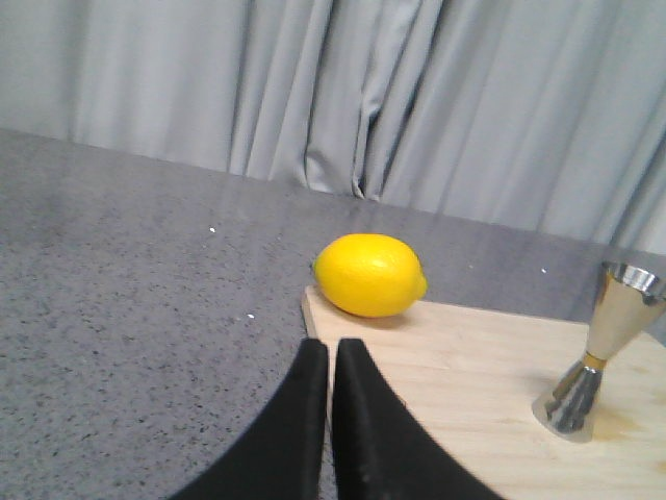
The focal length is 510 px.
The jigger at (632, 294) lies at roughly 0.301 m from the camera.
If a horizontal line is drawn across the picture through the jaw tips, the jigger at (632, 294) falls above it.
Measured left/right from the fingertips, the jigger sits 0.176 m right.
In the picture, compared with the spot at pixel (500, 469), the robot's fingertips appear higher.
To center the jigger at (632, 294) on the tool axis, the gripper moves 0.176 m right and 0.069 m down.
